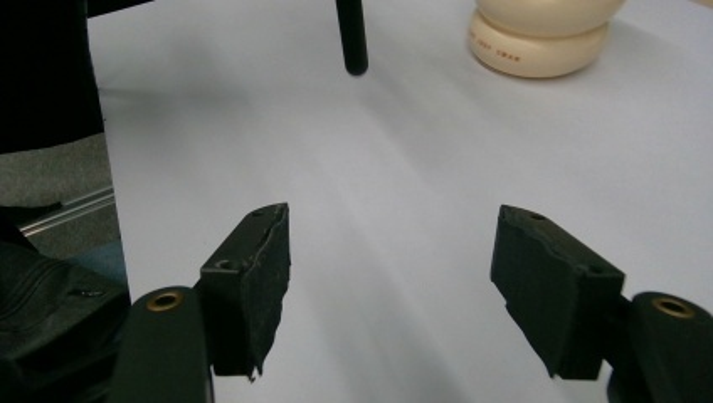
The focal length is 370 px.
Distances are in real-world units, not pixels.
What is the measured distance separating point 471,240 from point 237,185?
15.0 cm

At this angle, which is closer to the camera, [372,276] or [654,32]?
[372,276]

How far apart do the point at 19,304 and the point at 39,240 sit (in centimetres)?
101.4

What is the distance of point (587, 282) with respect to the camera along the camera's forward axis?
0.067 m

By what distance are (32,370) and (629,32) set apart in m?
0.518

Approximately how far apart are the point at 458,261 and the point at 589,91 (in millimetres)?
175

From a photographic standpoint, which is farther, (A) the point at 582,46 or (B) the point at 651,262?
(A) the point at 582,46

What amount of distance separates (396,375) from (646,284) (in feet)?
0.418

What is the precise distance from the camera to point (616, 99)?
25.5 centimetres

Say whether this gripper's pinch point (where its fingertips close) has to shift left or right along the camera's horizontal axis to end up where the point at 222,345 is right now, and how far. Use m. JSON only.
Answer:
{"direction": "left", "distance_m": 0.034}

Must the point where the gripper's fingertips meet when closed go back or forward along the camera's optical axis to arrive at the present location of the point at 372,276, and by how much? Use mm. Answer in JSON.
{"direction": "forward", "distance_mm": 79}

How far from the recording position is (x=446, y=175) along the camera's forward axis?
8.97 inches

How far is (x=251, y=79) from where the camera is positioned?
0.315 metres

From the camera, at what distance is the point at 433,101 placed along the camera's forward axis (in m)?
0.273

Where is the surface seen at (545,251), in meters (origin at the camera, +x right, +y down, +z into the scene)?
(0.040, 0.011, 0.077)

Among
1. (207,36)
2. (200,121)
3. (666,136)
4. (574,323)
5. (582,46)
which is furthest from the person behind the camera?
(207,36)

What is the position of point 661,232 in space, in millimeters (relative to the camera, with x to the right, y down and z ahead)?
(159, 16, 189)

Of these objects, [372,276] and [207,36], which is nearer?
[372,276]

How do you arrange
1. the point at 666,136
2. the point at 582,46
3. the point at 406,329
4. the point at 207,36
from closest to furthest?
the point at 406,329, the point at 666,136, the point at 582,46, the point at 207,36

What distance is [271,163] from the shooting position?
25.0 centimetres

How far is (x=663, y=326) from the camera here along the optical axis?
0.059 metres

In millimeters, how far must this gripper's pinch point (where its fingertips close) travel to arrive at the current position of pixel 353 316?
84

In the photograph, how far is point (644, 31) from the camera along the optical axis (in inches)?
11.96

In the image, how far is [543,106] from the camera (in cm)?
25.7

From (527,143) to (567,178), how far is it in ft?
0.115

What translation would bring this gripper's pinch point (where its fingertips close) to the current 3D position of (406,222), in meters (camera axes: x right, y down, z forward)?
(0.020, 0.006, 0.097)

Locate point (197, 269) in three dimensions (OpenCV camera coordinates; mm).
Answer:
(-89, 38, 204)
